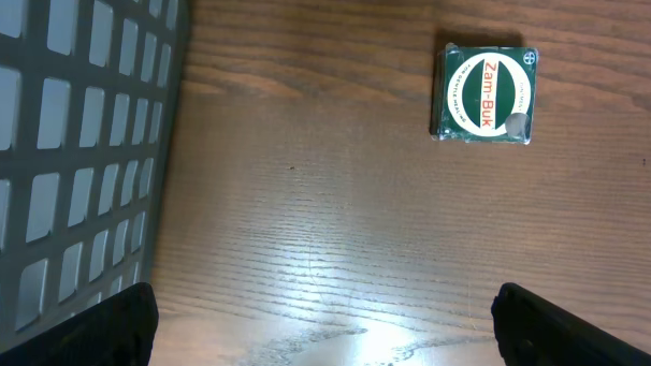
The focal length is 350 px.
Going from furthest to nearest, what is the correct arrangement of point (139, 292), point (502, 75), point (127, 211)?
point (502, 75) → point (127, 211) → point (139, 292)

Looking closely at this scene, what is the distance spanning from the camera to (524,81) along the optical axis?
0.232m

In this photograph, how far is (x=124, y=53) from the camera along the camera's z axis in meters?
0.174

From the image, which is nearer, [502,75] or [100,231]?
[100,231]

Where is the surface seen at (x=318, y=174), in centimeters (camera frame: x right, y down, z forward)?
(-0.6, -0.7, 27.0)

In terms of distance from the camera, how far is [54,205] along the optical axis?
14.1 cm

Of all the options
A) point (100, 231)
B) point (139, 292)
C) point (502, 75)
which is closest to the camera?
point (139, 292)

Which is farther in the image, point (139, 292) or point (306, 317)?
point (306, 317)

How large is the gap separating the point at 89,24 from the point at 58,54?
0.023 metres

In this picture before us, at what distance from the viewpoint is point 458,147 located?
26.3cm

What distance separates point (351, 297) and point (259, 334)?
83 mm

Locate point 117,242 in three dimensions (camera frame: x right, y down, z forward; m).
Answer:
(-0.125, 0.036, 0.207)

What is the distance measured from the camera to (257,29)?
260 mm

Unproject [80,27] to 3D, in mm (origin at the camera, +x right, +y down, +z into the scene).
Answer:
(-99, -63, 138)

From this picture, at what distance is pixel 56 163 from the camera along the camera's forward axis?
0.453ft

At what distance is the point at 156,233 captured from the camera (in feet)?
0.912

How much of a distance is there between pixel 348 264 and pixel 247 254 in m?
0.081

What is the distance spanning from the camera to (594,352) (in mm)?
61

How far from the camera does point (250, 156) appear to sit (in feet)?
0.890

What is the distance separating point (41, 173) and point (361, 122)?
195mm

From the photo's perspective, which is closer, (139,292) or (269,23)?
(139,292)

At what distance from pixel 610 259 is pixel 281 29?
0.999ft
